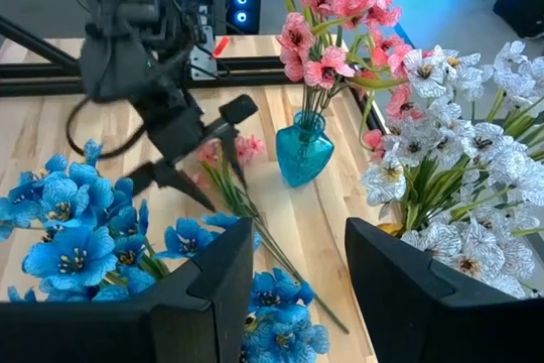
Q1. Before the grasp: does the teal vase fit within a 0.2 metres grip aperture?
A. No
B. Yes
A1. B.

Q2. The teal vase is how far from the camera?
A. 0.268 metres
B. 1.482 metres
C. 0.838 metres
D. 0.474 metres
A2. D.

